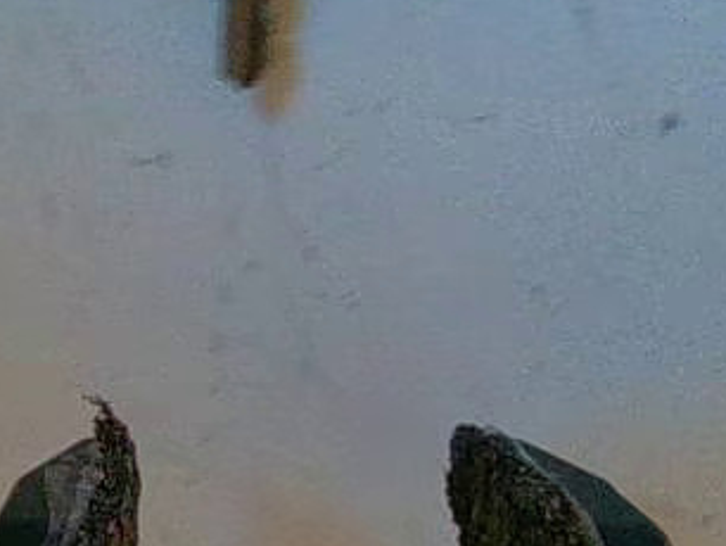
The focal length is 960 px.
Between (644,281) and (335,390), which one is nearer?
(644,281)

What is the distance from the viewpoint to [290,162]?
0.433 feet

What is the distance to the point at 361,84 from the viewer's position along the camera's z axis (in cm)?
12.2

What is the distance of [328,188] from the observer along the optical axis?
131 mm

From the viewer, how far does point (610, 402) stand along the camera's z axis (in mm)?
121

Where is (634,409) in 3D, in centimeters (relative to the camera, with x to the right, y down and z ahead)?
(3.2, 1.7, 12.0)

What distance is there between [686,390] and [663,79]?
0.115ft

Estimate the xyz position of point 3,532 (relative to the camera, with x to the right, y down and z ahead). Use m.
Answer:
(-0.032, 0.023, 0.081)

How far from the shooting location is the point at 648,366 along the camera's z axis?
0.117 meters

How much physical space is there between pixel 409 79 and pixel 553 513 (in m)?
0.055

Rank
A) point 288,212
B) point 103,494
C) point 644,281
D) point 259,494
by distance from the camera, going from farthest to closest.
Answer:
point 259,494
point 288,212
point 644,281
point 103,494

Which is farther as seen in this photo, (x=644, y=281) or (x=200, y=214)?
(x=200, y=214)

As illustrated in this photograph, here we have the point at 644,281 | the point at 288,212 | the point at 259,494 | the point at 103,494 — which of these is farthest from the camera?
the point at 259,494

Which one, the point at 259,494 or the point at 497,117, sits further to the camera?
the point at 259,494

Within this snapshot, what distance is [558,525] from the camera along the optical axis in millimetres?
89

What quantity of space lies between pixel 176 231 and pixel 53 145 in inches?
1.11

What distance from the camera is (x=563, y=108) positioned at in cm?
11.3

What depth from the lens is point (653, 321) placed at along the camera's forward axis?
115 millimetres

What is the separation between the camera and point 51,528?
0.269ft

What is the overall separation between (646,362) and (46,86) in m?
0.099

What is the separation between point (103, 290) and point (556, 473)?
0.096m

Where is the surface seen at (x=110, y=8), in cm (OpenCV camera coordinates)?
(-3.6, -3.8, 13.8)
